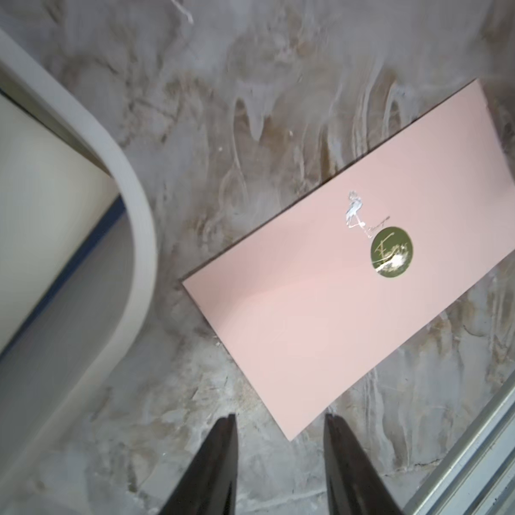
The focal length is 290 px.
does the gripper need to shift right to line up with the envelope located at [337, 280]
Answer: Yep
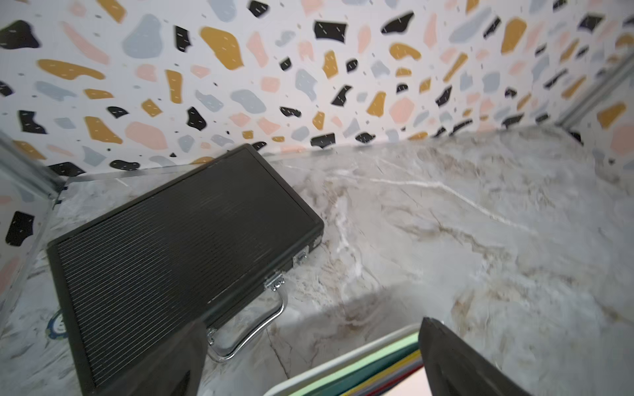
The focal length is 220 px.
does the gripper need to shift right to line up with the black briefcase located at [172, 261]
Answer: Nope
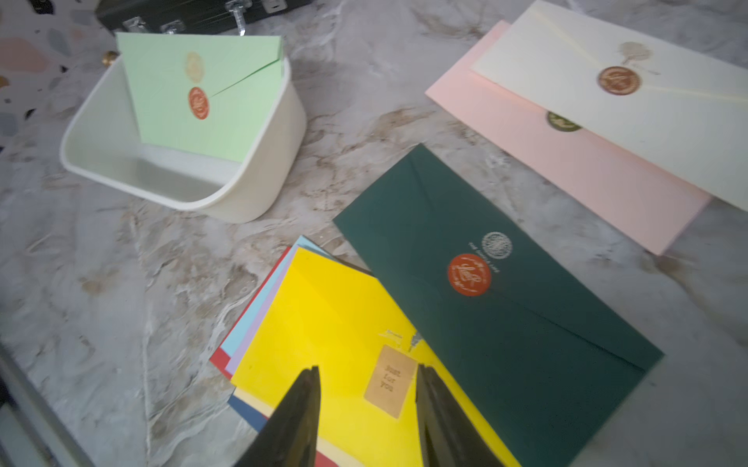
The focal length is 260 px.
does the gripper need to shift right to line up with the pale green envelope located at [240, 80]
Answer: Nope
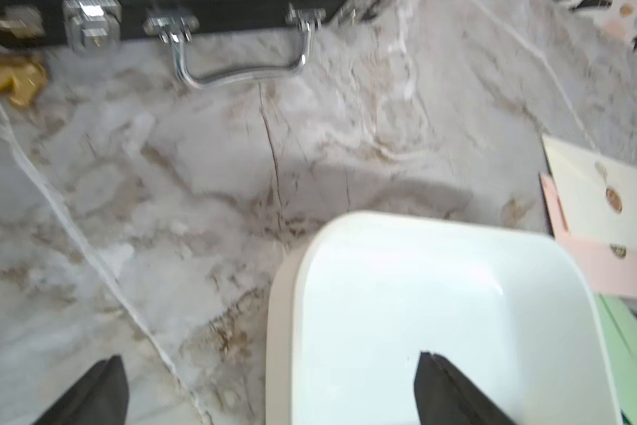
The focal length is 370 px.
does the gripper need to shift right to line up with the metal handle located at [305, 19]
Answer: Yep
